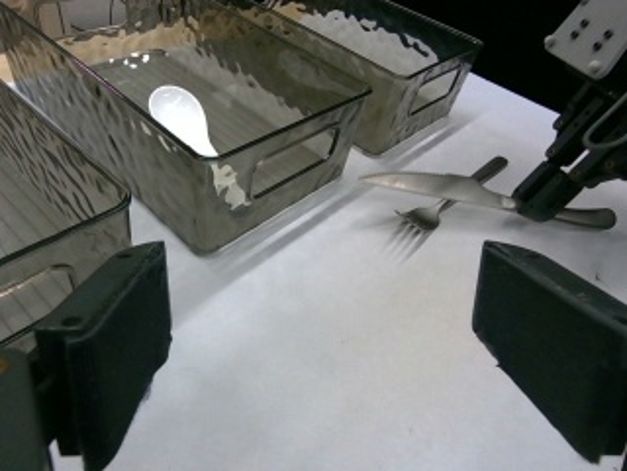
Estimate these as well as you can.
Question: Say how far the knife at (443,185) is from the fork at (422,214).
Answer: 2.9 centimeters

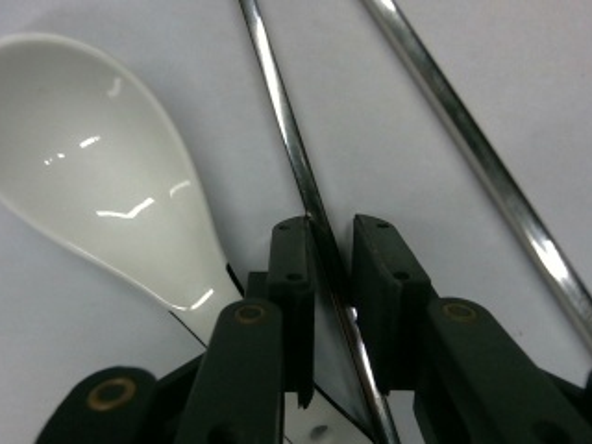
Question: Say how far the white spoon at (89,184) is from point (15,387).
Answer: 6.9 centimeters

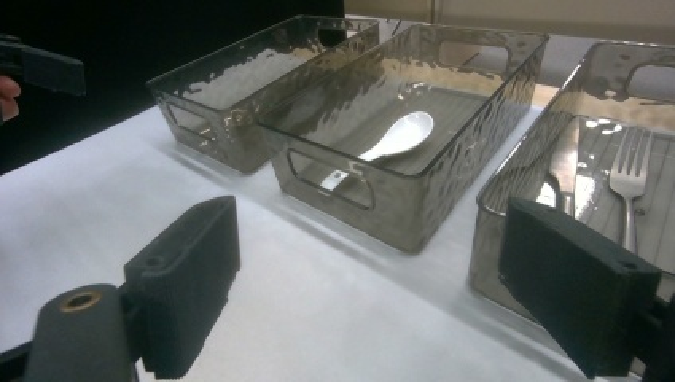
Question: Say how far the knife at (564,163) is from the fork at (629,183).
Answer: 4.9 centimeters

